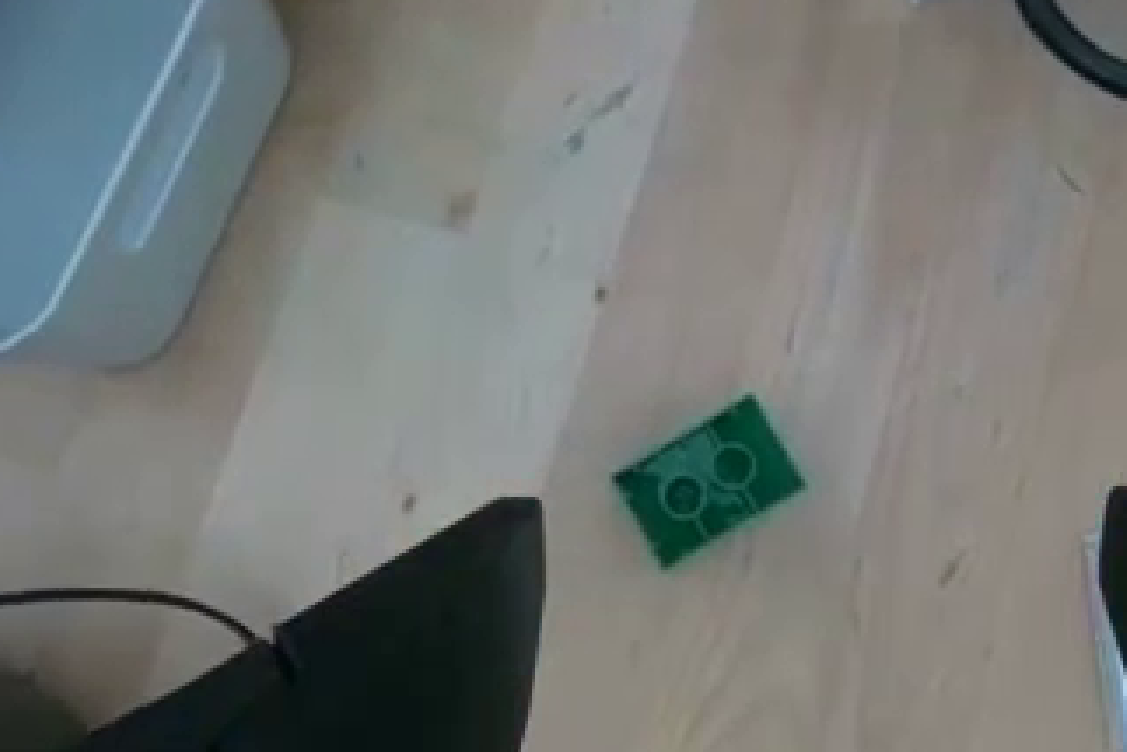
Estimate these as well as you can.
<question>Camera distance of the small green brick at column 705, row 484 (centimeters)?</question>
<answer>32.4 cm.</answer>
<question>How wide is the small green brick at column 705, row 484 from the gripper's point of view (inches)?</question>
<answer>1.2 in.</answer>
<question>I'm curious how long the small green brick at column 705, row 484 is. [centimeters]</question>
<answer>4.7 cm.</answer>
